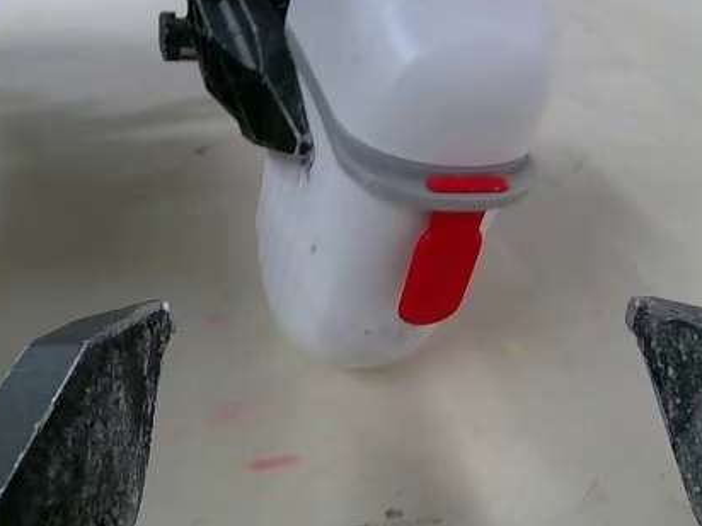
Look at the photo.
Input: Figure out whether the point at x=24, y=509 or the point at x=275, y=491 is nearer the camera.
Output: the point at x=24, y=509
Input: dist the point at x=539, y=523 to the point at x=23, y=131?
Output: about 25.1 centimetres
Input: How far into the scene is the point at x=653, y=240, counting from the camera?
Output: about 22.8 centimetres
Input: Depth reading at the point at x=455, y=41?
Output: about 11.5 centimetres
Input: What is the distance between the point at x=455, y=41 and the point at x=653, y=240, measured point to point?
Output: about 14.5 centimetres
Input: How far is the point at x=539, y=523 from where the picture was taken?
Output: about 14.0 centimetres
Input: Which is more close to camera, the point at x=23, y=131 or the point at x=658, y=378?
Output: the point at x=658, y=378
